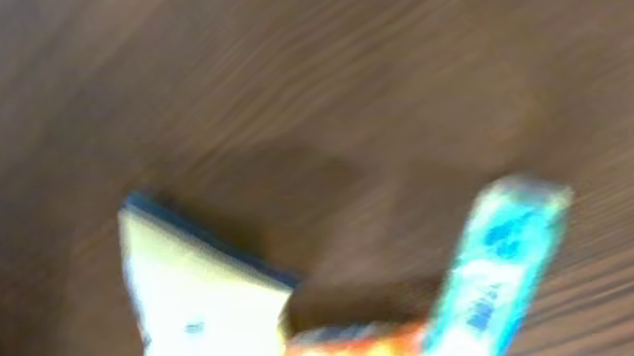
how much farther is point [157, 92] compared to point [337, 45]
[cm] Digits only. 6.4
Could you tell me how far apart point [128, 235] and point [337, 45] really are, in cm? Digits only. 15.2
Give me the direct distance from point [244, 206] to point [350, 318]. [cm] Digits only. 8.6
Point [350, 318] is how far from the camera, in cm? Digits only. 27.1
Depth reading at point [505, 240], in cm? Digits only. 17.7
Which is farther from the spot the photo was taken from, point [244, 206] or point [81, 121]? point [81, 121]
